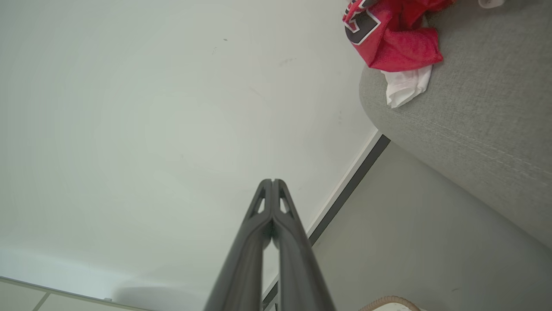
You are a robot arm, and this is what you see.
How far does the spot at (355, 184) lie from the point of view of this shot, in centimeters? around 77.5 cm
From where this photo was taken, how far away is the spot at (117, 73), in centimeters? around 54.3 cm
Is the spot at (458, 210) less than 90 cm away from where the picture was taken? yes
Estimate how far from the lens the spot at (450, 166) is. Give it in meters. around 0.226 m
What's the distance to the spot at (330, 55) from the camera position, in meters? around 0.566 m
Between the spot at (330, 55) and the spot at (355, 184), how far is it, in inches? around 17.5 in
